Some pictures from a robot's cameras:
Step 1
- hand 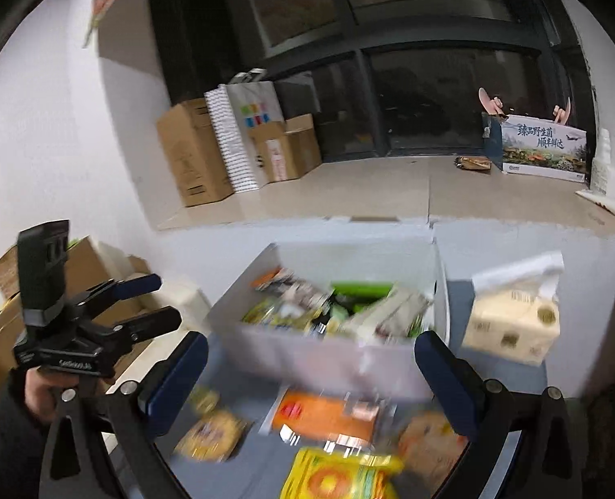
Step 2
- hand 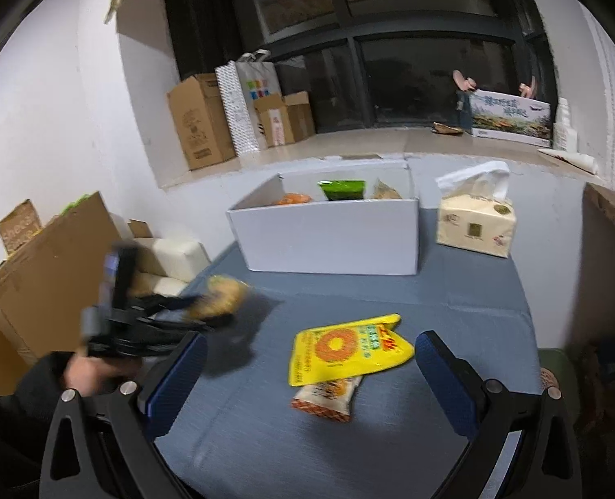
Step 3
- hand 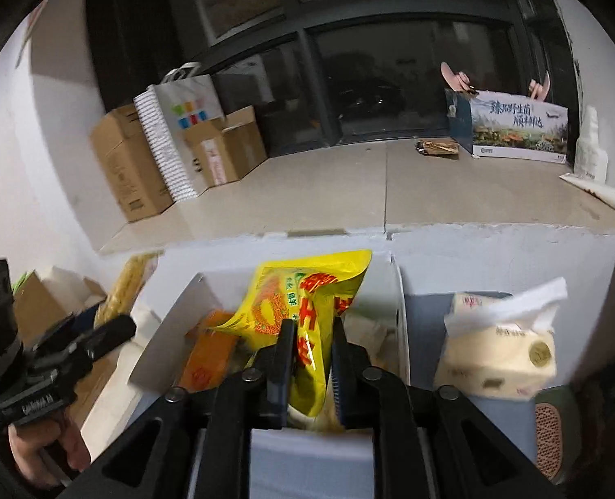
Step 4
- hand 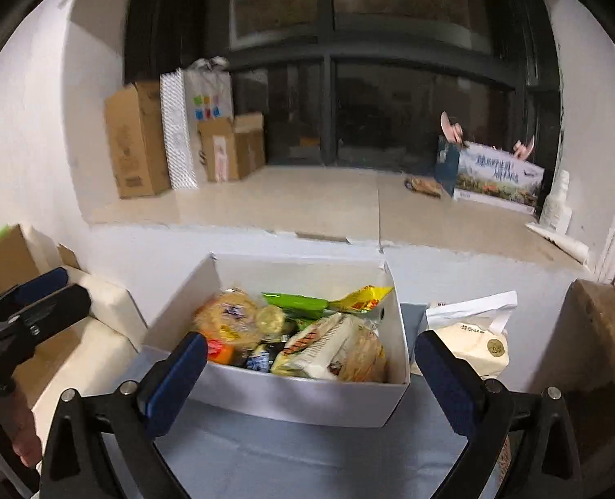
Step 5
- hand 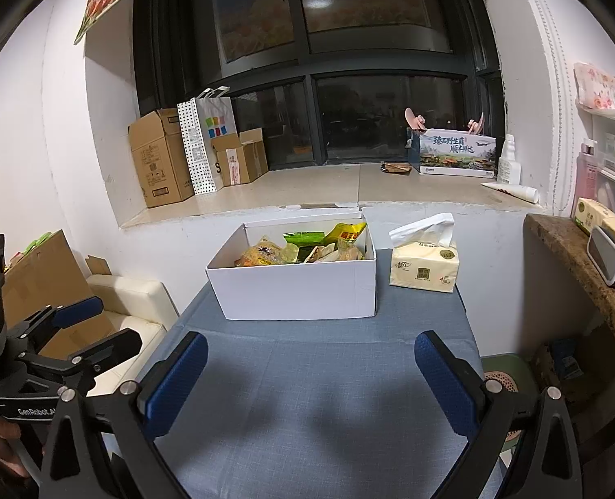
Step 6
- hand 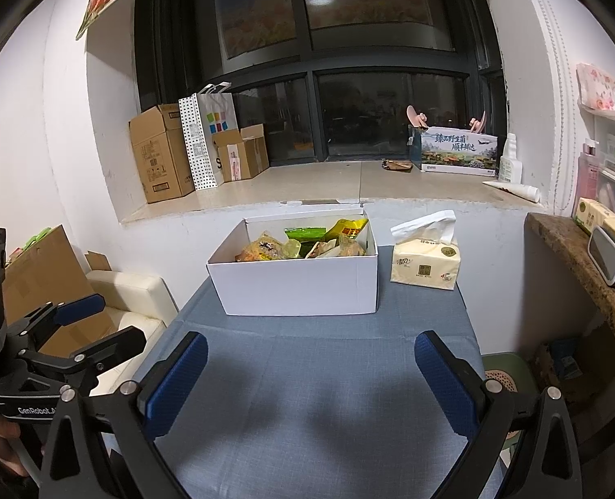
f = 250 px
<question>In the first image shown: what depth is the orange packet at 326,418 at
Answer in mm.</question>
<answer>246 millimetres</answer>
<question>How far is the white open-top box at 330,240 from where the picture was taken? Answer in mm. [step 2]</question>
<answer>356 millimetres</answer>
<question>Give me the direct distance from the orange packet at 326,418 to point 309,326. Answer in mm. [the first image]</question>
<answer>124 millimetres</answer>
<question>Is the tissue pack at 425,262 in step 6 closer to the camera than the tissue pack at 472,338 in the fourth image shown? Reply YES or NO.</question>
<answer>NO</answer>
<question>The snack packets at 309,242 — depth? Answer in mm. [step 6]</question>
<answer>489 millimetres</answer>
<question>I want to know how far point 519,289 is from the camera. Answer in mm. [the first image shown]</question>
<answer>224 millimetres</answer>
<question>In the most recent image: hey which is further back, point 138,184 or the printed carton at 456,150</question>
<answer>point 138,184</answer>
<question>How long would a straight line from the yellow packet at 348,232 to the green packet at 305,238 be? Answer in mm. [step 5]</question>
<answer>84 millimetres</answer>
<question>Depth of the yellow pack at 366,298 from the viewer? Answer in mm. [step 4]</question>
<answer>294 millimetres</answer>
